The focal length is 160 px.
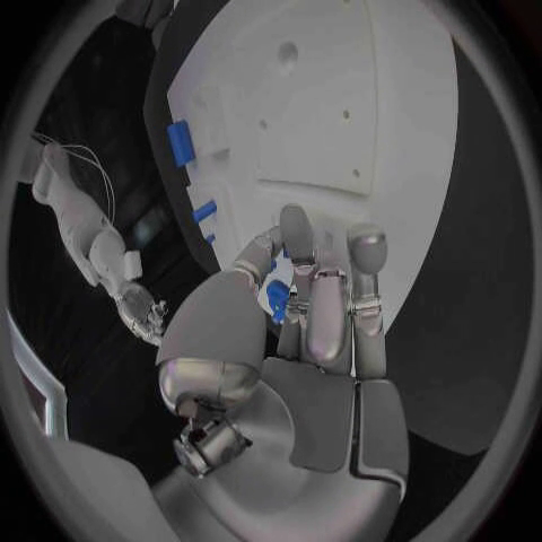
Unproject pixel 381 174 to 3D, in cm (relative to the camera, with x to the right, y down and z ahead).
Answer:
(7.3, -5.5, 8.4)

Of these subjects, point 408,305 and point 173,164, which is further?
point 173,164

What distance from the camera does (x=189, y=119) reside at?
0.543 feet

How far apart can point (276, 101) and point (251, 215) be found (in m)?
0.109

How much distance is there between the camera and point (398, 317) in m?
0.128

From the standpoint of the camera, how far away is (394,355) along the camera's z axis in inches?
6.01

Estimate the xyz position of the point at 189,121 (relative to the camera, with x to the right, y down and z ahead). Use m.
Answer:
(-0.128, -0.183, 0.169)

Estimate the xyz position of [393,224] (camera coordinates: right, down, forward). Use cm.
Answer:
(8.8, -2.9, 9.3)

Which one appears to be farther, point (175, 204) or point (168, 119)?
point (175, 204)

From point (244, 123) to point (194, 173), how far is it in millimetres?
151

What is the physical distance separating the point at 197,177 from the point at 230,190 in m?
0.097

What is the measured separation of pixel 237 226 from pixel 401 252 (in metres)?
0.197

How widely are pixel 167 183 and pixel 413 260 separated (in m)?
0.499

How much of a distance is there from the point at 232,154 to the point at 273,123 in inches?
2.74

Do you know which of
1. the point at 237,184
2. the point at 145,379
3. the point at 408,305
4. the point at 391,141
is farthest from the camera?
the point at 145,379

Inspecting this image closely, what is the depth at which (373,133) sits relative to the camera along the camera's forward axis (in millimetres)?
70

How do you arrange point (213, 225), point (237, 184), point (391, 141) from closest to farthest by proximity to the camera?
point (391, 141) → point (237, 184) → point (213, 225)

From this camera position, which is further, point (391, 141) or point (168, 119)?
point (168, 119)

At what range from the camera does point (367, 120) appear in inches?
2.67

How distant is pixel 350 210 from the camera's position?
0.107 meters

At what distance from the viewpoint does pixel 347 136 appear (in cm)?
8.1

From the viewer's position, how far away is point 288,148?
0.361 feet

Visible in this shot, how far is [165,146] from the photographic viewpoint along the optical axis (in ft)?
0.871
